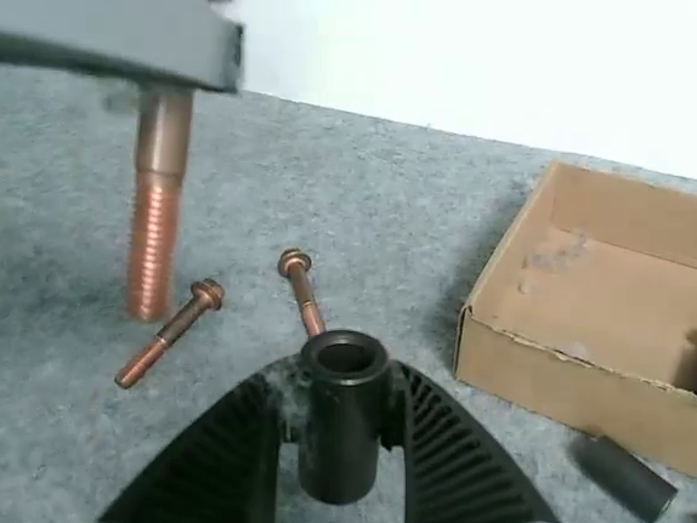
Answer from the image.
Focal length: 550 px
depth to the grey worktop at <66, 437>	26.1 centimeters
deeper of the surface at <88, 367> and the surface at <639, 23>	the surface at <639, 23>
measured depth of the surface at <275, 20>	51.8 centimeters
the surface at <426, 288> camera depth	33.3 centimeters
